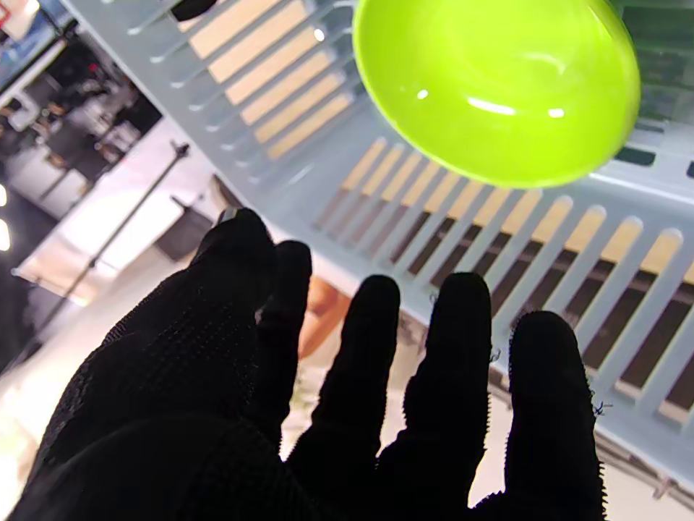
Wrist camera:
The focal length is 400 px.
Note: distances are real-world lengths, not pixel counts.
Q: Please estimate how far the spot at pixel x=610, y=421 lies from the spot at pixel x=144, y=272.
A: 919 mm
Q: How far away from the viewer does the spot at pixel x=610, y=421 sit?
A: 216 mm
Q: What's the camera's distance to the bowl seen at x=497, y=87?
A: 254 mm
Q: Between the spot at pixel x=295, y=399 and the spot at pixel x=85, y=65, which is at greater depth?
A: the spot at pixel x=85, y=65
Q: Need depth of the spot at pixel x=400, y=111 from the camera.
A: 271 mm
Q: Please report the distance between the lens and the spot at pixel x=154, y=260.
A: 916 mm
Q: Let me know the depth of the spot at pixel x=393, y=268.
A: 310 mm
